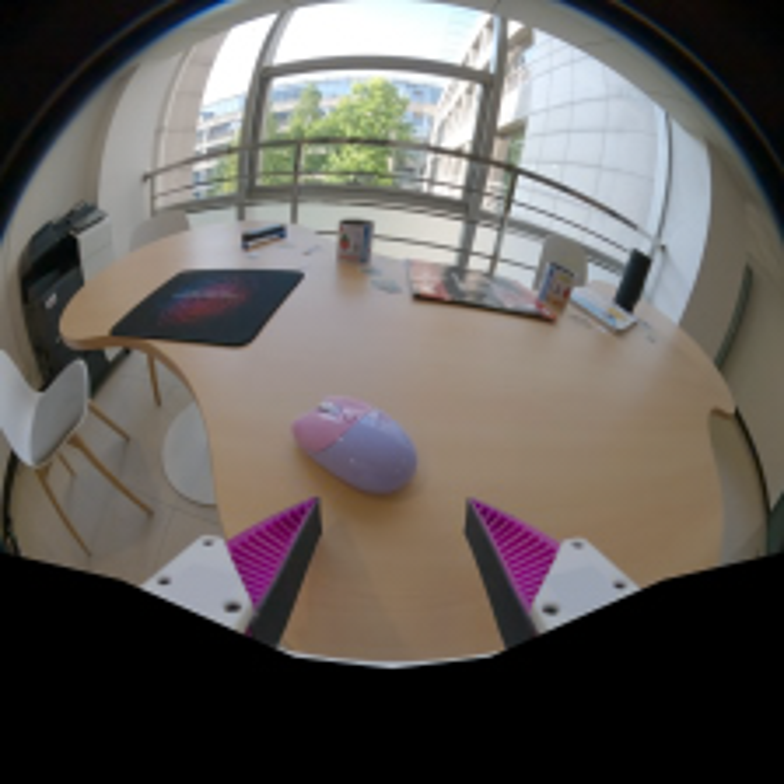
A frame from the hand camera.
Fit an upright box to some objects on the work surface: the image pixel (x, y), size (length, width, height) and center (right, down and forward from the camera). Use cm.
1. purple computer mouse: [351, 439], [8.8, 5.4, 3.6], [-2.7, 4.2, 22.2] cm

